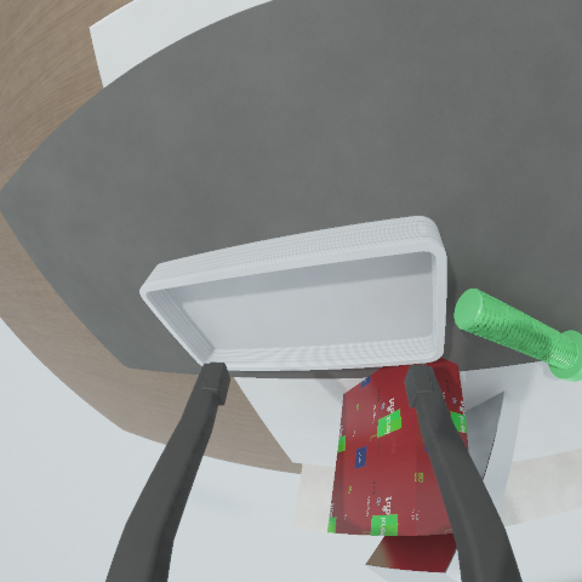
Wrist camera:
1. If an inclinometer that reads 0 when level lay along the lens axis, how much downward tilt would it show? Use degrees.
44
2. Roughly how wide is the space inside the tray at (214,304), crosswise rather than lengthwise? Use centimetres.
7.0
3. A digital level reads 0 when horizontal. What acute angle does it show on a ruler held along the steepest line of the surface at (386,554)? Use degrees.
58
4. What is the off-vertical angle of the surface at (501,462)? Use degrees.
0
